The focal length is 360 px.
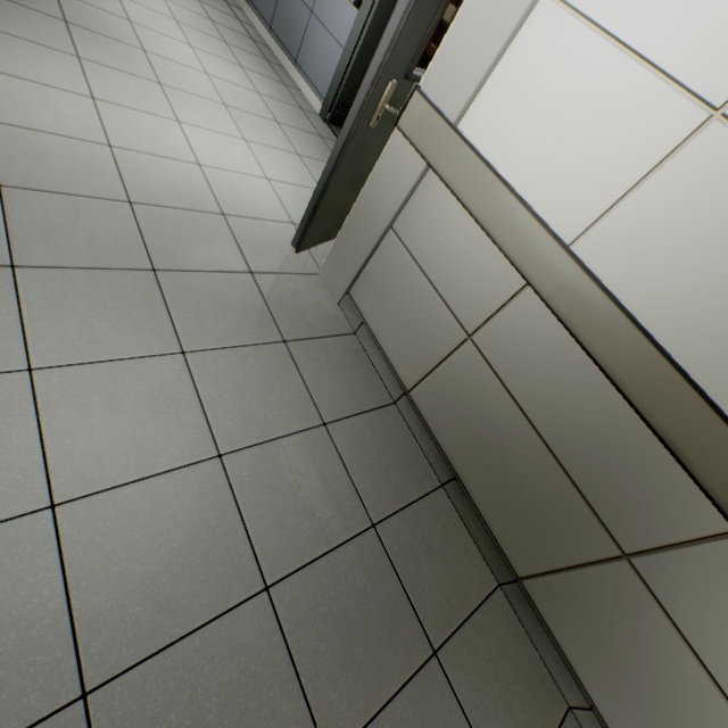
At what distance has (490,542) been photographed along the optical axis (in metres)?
1.71

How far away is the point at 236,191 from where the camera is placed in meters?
2.48

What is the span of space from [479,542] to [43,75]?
3627 mm

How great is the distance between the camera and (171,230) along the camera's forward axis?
1.98 metres

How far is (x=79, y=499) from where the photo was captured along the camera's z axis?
113cm

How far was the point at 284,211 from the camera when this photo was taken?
264 centimetres

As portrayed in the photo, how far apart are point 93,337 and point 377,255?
1.38 m

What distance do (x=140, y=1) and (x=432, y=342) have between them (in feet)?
14.8

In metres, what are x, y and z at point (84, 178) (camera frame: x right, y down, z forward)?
(-1.45, -0.97, 1.89)

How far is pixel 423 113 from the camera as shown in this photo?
5.32 feet

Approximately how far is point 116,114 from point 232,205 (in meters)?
0.92

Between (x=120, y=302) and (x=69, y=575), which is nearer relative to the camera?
(x=69, y=575)

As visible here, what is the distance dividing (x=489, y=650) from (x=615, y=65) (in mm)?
2167

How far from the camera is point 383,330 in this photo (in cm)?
207

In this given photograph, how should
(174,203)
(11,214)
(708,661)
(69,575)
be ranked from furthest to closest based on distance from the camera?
(174,203)
(11,214)
(708,661)
(69,575)

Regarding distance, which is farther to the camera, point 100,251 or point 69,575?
point 100,251

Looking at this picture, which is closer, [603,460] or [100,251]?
[603,460]

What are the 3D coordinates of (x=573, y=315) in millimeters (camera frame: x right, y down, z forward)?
(739, -170, 1281)

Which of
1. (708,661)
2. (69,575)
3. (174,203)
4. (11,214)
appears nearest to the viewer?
(69,575)

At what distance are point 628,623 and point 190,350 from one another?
2035 mm

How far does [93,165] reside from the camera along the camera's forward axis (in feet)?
6.48

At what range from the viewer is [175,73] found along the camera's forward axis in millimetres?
3025

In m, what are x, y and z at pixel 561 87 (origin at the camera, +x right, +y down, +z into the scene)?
(0.68, -0.96, 1.26)
